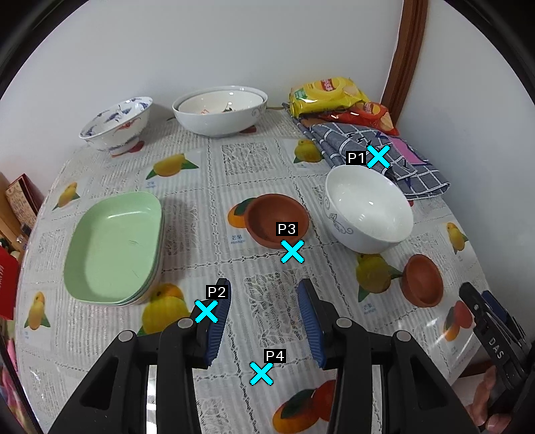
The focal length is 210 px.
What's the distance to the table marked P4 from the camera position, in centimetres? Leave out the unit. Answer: 15.9
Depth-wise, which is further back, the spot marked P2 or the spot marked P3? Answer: spot marked P3
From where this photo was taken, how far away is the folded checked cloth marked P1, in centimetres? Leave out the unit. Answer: 25.5
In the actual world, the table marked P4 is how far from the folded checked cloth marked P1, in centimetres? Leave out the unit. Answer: 31.3
